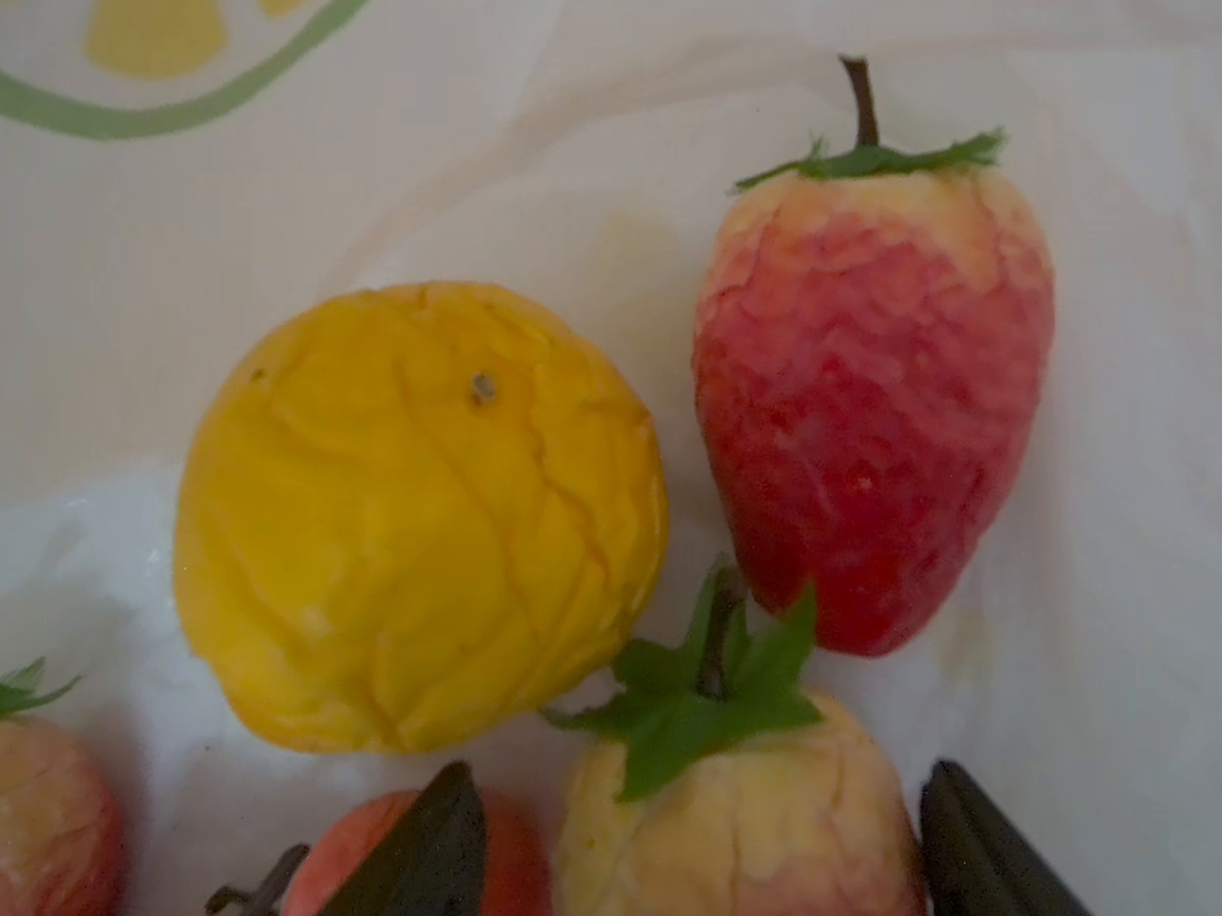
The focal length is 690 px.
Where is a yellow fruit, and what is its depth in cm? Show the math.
Position in the image: (419, 514)
Opposite edges: (176, 518), (669, 518)
Span in pixels = 669 - 176 = 493 px
Actual span: about 6.1 cm
Distance = focal length * actual span / span in pixels = 690 * 6.1 / 493 = 8.5 cm
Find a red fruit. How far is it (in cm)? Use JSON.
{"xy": [521, 897], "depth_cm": 9.7}
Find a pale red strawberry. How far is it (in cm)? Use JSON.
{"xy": [737, 885], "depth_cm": 7.6}
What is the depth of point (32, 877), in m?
0.112
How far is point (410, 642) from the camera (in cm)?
7.9
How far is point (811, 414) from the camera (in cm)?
9.3
